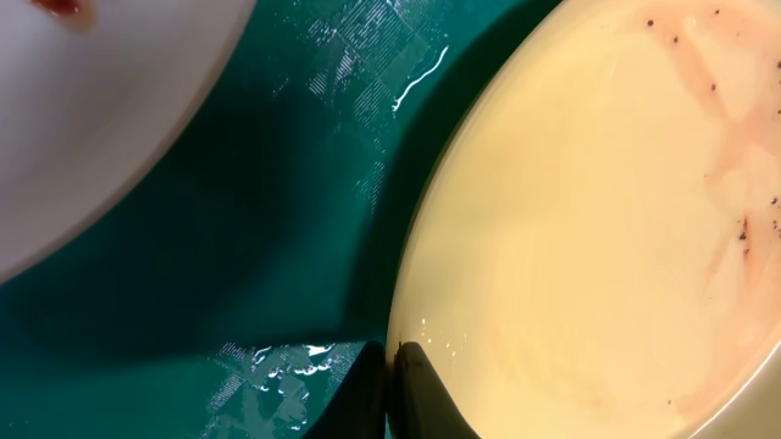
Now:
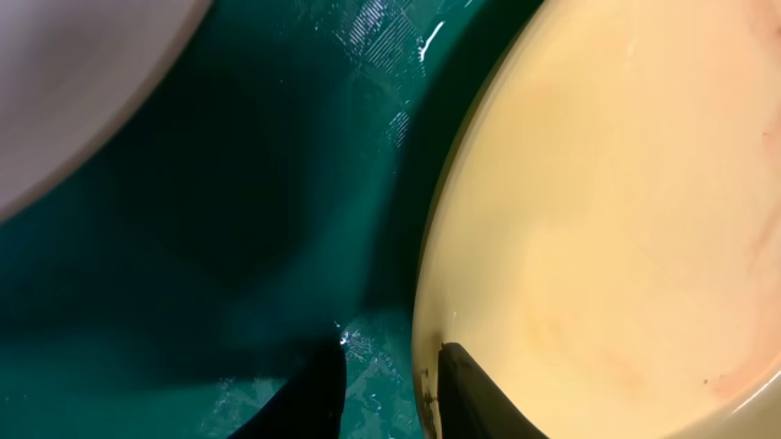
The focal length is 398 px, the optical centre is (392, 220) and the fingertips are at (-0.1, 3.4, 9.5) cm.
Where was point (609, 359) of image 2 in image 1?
[579, 380]
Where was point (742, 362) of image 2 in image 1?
[706, 382]
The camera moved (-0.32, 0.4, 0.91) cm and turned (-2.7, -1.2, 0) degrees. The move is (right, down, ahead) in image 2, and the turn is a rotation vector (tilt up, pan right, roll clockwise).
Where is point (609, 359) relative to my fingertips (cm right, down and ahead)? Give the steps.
Match in image 1: (579, 380)
Lens distortion: small
With the camera's turn undone = (579, 380) rotated by (2.7, 1.2, 0) degrees = (586, 360)
Disparity in x = 586 - 609 = -23 px
Pixels from centre = 586 - 392 = 194 px
Depth = (focal length · move right - pixels from centre · move ahead) / disparity = (398 · (-0.32) - 194 · 0.91) / (-23) = (-127.36 - 176.54) / (-23) = -303.9 / (-23) = 13.2 cm
Right of the camera = (x - centre x) · depth / focal length = (609 - 392) · 13.2 / 398 = 7.2 cm
Down from the camera = (y - centre y) · depth / focal length = (359 - 220) · 13.2 / 398 = 4.6 cm
Offset = (right, down, depth) - fingertips = (7.2, 4.6, 13.2) - (-0.1, 3.4, 9.5) = (7.3, 1.2, 3.7) cm
Would closing now pinch that exact spot? no
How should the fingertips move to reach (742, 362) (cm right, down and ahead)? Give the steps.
Match in image 1: (706, 382)
Lens distortion: small
With the camera's turn undone = (706, 382) rotated by (2.7, 1.2, 0) degrees = (714, 363)
Disparity in x = 714 - 742 = -28 px
Pixels from centre = 714 - 392 = 322 px
Depth = (focal length · move right - pixels from centre · move ahead) / disparity = (398 · (-0.32) - 322 · 0.91) / (-28) = (-127.36 - 293.02) / (-28) = -420.38 / (-28) = 15.0 cm
Right of the camera ≈ 13.4 cm
Down from the camera ≈ 5.4 cm
Offset = (right, down, depth) - fingertips = (13.4, 5.4, 15.0) - (-0.1, 3.4, 9.5) = (13.5, 2.0, 5.5) cm
Would closing now pinch that exact spot? no
